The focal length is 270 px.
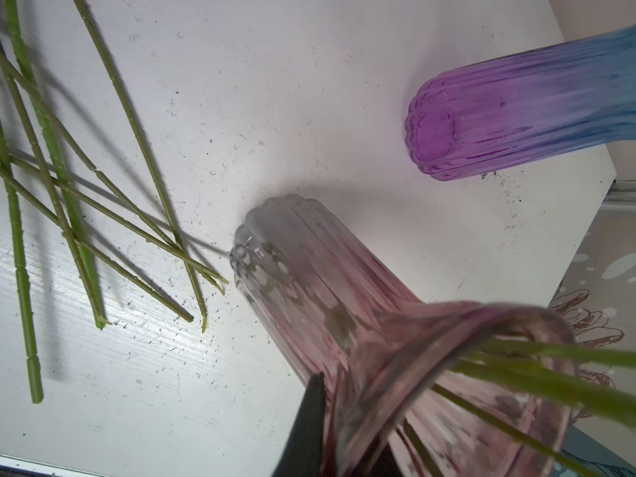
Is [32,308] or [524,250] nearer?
[32,308]

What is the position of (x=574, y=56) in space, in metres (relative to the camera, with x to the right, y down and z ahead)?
(0.172, -0.114, 0.165)

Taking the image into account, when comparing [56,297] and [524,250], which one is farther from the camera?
[524,250]

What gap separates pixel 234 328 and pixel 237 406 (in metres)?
0.08

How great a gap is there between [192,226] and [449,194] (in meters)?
0.30

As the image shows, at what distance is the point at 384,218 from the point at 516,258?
0.26 m

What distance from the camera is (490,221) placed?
36.8 cm

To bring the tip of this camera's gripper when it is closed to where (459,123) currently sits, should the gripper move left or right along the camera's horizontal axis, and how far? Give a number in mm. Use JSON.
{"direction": "right", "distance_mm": 124}

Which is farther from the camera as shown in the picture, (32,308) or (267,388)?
(267,388)

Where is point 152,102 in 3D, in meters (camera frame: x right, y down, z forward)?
(-0.127, -0.098, 0.215)

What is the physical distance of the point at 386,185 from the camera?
0.30 meters

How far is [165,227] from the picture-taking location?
231 millimetres

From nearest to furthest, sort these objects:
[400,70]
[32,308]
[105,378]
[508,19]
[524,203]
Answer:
[32,308] → [105,378] → [400,70] → [508,19] → [524,203]

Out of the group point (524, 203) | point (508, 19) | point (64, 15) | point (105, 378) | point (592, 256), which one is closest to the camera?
point (64, 15)

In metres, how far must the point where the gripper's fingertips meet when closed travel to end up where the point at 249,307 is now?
0.19

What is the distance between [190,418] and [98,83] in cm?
27.3

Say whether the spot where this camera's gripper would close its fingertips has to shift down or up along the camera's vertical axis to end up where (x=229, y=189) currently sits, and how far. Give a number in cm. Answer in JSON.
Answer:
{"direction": "up", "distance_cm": 9.0}

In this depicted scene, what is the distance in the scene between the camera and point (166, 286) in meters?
0.24

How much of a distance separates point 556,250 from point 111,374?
626 mm

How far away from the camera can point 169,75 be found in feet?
0.71

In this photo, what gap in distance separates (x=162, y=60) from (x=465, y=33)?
1.068 ft

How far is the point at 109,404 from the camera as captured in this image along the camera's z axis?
0.784ft

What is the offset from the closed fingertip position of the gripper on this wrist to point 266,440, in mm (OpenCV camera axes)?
(-60, 154, 201)

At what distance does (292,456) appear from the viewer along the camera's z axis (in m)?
0.06

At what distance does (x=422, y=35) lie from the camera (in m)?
0.29

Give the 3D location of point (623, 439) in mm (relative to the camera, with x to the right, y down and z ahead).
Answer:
(432, 267, 350)

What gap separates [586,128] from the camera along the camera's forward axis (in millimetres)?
162
